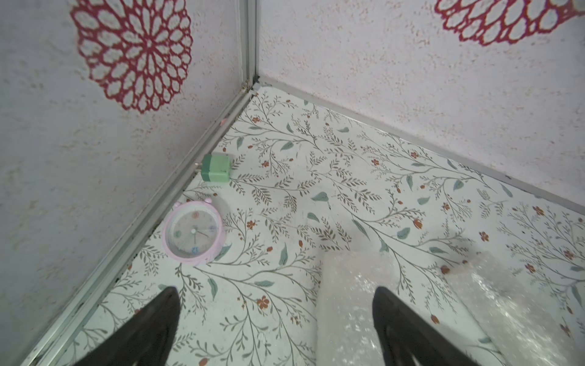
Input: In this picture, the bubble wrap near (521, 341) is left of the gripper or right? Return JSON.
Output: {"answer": "right"}
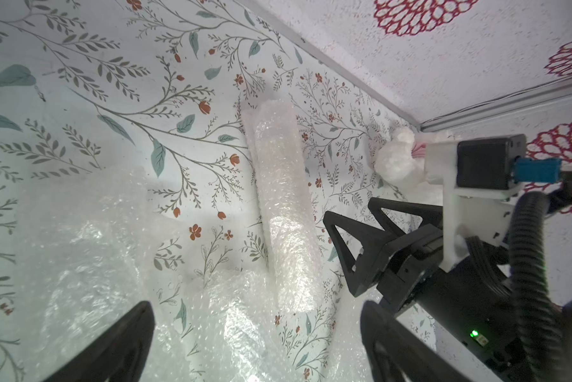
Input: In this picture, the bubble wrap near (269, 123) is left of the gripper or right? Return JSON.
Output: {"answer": "right"}
